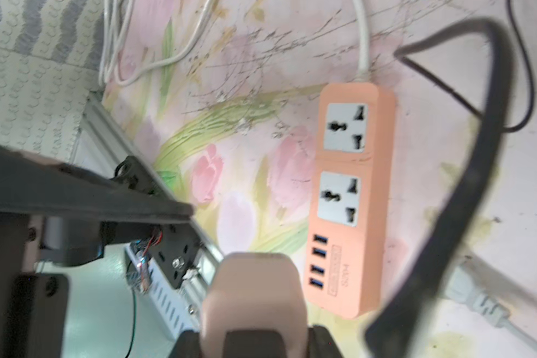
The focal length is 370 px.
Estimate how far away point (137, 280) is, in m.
0.49
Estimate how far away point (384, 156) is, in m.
0.27
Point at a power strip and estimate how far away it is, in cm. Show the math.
Position in the image: (358, 107)
Edges: (312, 196), (387, 202)
Apparent span = √((387 - 312)² + (202 - 196)²) = 75 px
Actual span ≈ 5.5 cm
Distance = focal length · actual span / apparent span = 370 · 5.5 / 75 = 27.1 cm
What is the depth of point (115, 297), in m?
0.55
